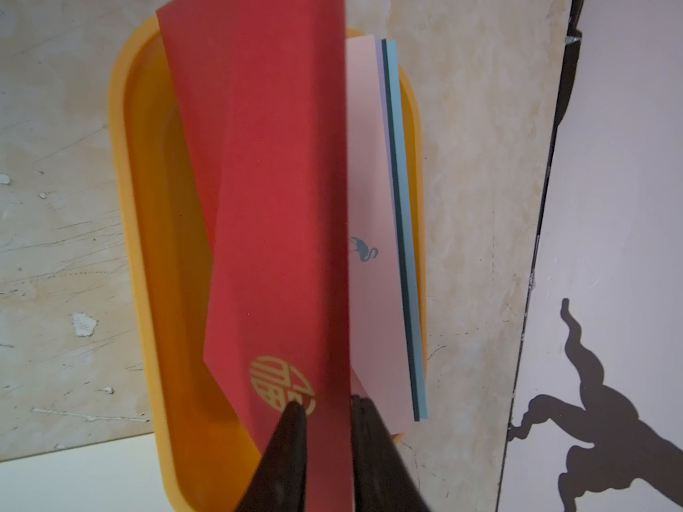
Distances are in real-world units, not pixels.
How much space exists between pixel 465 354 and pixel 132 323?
31.9 centimetres

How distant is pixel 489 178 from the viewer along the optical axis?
1.097 feet

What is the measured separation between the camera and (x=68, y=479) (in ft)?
0.582

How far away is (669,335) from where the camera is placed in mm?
337

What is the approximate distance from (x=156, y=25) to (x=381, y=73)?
0.105 metres

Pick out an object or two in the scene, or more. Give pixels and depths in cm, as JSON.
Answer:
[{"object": "pink envelope", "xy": [370, 261], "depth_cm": 17.8}, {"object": "red envelope", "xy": [270, 192], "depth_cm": 8.0}]

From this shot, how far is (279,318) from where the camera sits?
0.296ft

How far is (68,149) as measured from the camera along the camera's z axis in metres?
0.157

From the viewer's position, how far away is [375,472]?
0.228ft

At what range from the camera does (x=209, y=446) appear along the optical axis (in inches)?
7.64

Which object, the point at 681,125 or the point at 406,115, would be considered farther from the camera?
the point at 681,125

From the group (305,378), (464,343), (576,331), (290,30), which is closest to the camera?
(290,30)

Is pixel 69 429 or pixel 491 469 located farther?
pixel 491 469

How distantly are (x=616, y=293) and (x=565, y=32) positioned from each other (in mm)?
295

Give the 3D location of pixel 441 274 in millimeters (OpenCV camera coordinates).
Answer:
(100, 16, 315)

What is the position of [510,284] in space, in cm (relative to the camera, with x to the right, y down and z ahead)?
(20.1, 3.1, 37.7)

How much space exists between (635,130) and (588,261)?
146 millimetres

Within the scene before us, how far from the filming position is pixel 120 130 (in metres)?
0.117
